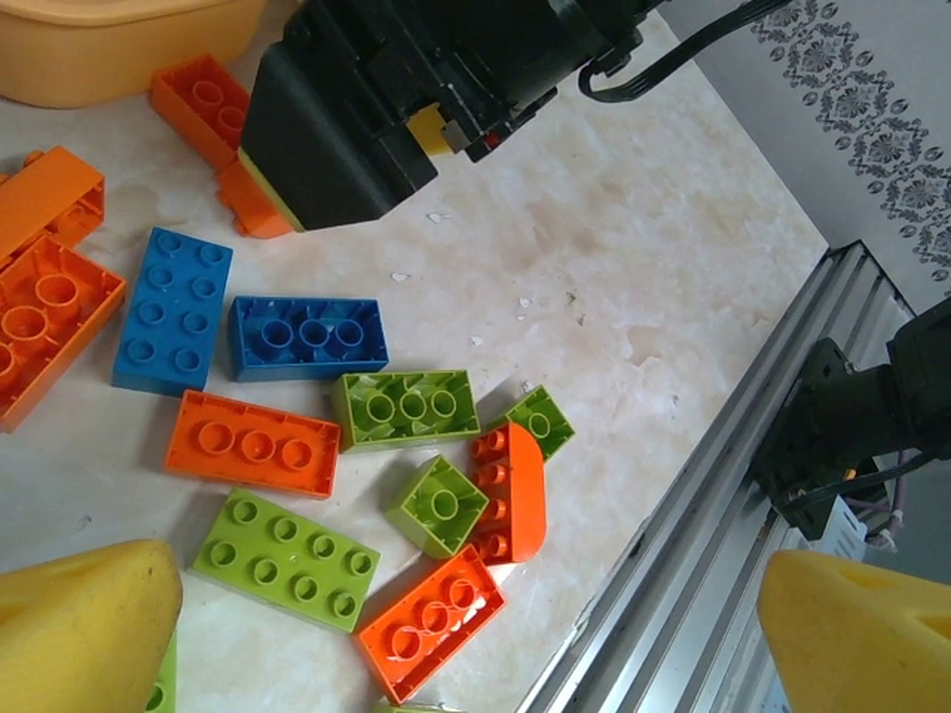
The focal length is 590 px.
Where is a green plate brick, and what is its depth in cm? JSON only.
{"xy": [283, 557], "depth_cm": 21.5}
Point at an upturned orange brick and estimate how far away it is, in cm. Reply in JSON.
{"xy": [431, 621], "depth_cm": 24.6}
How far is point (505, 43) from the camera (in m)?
0.169
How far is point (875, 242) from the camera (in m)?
0.647
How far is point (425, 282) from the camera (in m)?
0.320
